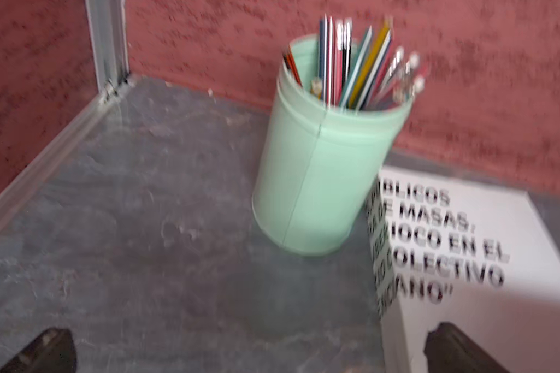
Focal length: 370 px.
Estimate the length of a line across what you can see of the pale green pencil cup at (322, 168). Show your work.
Real size ~ 9.2 cm
Edge pixels: (262, 151), (371, 182)
Size in the image = sqrt((371 - 262)**2 + (182 - 151)**2) = 113 px
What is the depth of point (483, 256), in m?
0.32
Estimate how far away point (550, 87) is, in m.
0.41
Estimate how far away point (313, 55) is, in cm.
31.9
